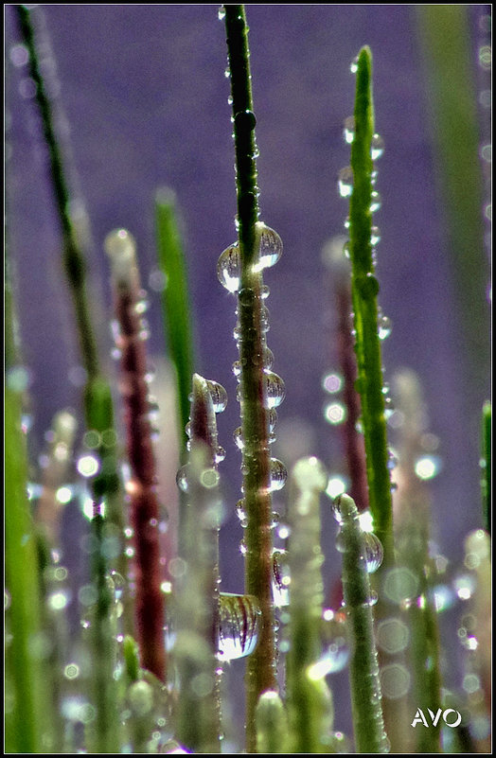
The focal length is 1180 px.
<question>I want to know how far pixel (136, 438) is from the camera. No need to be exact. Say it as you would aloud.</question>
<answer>Seventy-nine millimetres</answer>
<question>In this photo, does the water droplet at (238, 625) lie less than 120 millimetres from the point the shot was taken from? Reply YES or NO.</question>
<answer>YES</answer>
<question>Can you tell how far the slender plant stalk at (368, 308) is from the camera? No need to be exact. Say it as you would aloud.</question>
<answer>Seventy-one millimetres</answer>
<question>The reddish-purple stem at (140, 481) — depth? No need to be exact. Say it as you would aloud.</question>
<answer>Seventy-nine millimetres</answer>
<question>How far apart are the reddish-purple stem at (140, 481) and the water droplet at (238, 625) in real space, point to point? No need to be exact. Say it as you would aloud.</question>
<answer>Eighteen millimetres</answer>
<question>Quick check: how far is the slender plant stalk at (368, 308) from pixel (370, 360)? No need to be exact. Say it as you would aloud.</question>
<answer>Three millimetres</answer>
